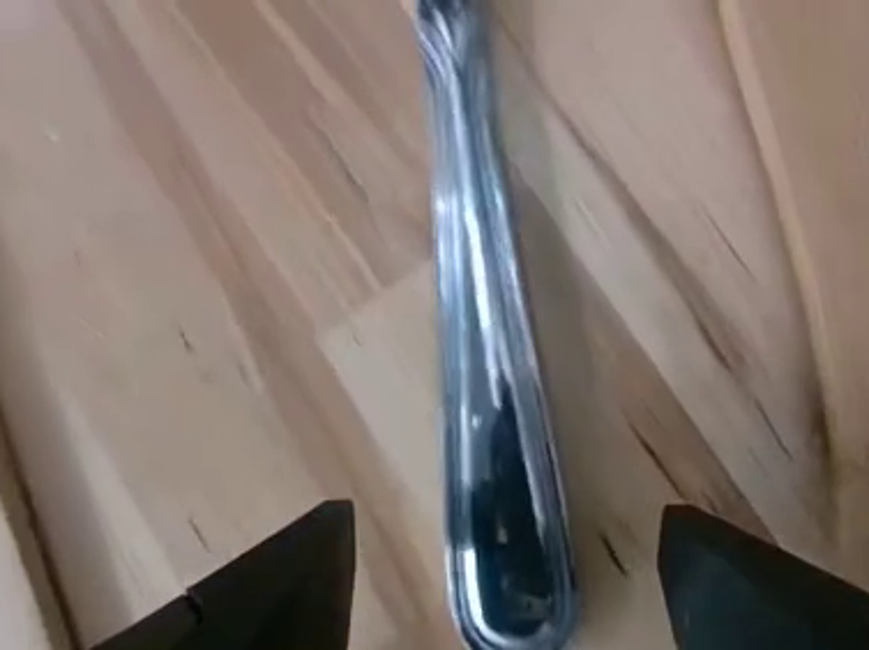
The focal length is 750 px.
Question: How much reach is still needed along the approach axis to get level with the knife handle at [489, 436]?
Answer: 0.013 meters in the pointing direction.

